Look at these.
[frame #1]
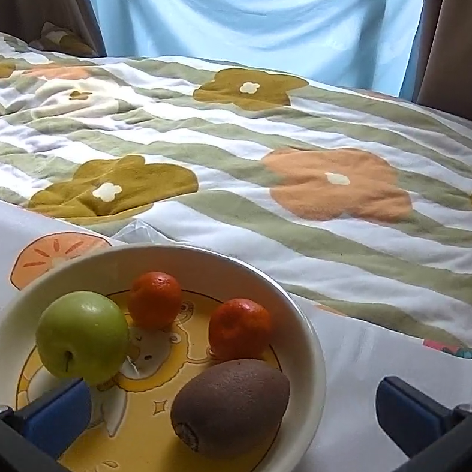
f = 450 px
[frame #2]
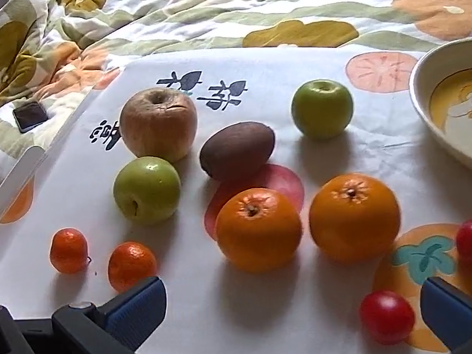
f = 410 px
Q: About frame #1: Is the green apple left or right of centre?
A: Left
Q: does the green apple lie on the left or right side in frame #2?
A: Right
